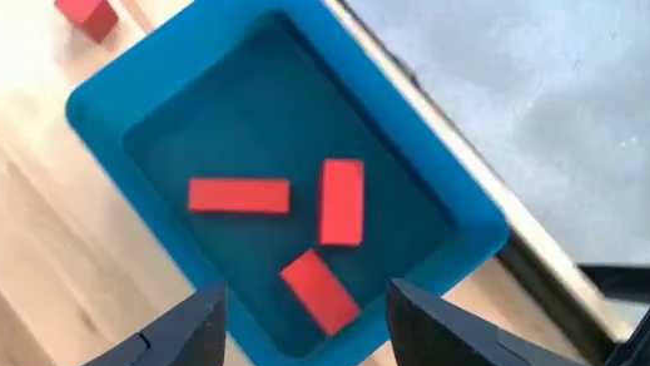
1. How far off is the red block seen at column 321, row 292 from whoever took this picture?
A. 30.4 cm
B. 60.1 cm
A
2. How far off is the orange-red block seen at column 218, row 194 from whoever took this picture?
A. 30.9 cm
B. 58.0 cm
A
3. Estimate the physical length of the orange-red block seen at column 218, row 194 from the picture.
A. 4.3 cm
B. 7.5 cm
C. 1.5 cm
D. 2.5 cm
B
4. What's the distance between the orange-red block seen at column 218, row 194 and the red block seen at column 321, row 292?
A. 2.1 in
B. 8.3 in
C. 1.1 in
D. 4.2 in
D
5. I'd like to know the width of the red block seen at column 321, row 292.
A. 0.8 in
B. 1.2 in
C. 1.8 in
B
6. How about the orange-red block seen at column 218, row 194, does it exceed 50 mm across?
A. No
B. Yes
A
